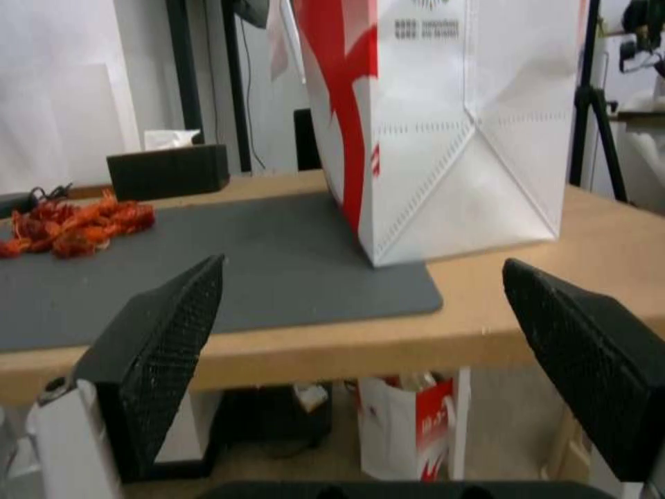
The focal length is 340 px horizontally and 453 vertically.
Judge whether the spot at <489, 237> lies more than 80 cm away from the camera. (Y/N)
N.
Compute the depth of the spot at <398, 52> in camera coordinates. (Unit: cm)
Roughly 28.5 cm.
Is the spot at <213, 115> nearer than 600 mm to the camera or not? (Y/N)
N.
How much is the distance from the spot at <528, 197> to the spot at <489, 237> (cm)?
Roughly 4.8 cm.
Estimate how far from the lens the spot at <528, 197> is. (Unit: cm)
Roughly 33.2 cm.
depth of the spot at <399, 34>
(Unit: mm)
Roughly 282 mm.
